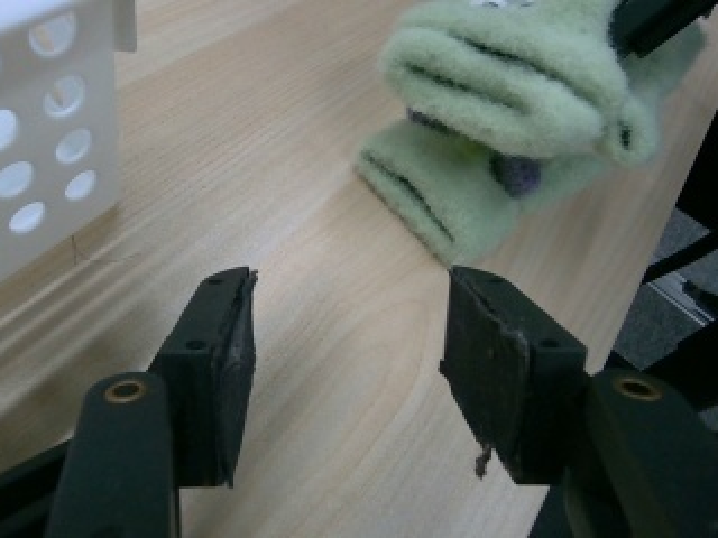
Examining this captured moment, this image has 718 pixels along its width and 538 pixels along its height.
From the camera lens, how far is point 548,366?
0.072 metres

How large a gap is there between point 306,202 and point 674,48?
13.4cm

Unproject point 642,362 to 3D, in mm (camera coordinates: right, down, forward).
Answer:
(551, 183, 1002)

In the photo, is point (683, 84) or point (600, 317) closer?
point (600, 317)

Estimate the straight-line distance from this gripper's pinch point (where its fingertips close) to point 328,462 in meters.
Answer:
0.047

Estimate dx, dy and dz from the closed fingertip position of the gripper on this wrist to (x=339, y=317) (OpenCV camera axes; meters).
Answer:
(-0.005, 0.007, 0.037)

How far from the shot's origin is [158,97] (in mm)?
167

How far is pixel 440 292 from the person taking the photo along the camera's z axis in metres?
0.169

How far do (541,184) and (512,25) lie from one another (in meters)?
0.066

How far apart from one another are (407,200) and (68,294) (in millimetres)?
111

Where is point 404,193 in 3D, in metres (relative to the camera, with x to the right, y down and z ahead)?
(0.015, -0.026, 0.172)

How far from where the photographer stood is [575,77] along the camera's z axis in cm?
13.5

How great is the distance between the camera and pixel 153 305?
13.2cm

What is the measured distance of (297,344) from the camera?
0.142 metres

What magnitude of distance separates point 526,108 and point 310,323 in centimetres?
8.6

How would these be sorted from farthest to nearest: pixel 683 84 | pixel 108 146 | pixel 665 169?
pixel 683 84 → pixel 665 169 → pixel 108 146

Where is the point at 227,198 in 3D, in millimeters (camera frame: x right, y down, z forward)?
(-43, -23, 157)

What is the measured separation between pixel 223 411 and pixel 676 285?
1256 millimetres

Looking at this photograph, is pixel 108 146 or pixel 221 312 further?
pixel 108 146

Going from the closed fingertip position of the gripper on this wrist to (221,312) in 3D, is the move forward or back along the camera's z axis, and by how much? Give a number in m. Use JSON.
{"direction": "back", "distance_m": 0.033}

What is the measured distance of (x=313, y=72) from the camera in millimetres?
200

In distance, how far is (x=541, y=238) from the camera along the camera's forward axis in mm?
199

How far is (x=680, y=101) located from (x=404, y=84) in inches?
8.67

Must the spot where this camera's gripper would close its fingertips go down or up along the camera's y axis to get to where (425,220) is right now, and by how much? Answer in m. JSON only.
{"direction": "up", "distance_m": 0.024}

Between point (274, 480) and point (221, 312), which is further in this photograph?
point (274, 480)

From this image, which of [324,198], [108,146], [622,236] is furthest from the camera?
[622,236]

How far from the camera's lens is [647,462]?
57mm
